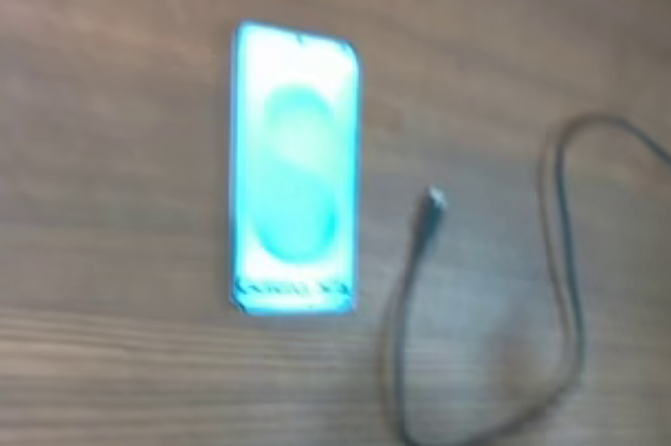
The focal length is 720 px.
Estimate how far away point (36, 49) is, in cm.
31.3
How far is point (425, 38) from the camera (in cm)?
42.6
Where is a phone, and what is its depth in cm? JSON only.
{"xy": [295, 128], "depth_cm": 38.2}
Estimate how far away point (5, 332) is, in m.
0.318
